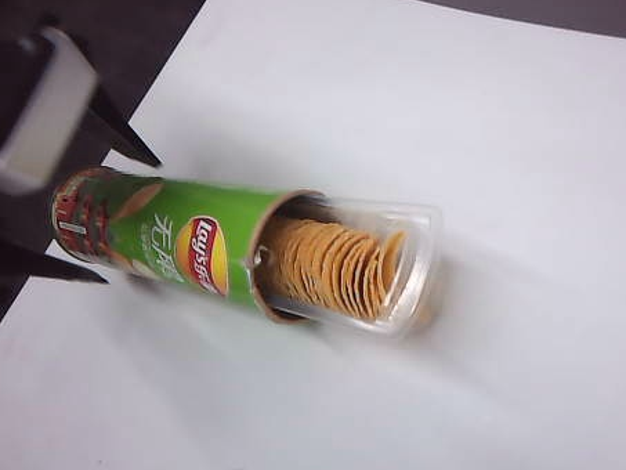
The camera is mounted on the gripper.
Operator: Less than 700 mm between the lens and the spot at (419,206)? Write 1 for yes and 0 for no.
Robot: 1
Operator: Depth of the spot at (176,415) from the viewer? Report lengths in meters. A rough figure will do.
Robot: 0.38
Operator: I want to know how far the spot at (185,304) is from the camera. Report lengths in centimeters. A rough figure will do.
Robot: 42
